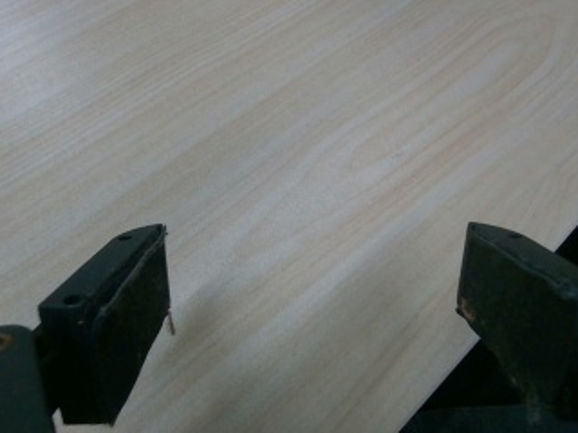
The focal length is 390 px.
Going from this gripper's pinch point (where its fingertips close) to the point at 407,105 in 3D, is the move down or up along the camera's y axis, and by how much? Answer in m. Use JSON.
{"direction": "up", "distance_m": 0.051}

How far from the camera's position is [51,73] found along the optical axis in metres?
0.154

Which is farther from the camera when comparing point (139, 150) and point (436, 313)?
point (139, 150)

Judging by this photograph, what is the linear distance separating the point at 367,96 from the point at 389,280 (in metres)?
0.074

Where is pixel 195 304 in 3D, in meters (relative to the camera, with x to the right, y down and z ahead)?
(-0.028, 0.026, 0.117)

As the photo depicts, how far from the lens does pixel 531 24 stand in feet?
0.575

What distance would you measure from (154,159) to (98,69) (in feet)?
0.169

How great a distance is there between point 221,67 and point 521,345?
0.139 meters

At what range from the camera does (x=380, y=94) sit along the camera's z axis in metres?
0.155

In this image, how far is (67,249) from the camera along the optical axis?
123 millimetres

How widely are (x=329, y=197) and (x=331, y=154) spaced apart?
1.8 centimetres

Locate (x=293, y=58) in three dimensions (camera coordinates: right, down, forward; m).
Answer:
(0.002, -0.065, 0.161)

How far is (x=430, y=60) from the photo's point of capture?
6.45 inches

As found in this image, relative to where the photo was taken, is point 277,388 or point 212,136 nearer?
point 277,388

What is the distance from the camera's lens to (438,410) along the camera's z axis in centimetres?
11.0

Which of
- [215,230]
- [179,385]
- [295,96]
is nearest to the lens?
[179,385]

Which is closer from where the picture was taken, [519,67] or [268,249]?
[268,249]

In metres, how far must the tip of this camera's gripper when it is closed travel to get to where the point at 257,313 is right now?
0.028

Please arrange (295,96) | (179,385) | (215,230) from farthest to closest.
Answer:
(295,96) → (215,230) → (179,385)

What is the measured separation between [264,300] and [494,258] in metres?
0.064

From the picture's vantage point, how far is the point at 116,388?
68 millimetres

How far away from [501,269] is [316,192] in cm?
6.7

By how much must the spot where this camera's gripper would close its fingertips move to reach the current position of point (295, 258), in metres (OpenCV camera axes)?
(-0.006, 0.006, 0.011)

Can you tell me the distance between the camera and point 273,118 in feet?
0.486

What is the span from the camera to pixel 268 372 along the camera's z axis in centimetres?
11.0

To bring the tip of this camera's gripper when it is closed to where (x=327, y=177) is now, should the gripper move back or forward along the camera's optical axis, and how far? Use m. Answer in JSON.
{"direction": "forward", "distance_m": 0.024}

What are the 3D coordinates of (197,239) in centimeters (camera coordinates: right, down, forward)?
(-2.9, 0.7, 12.6)
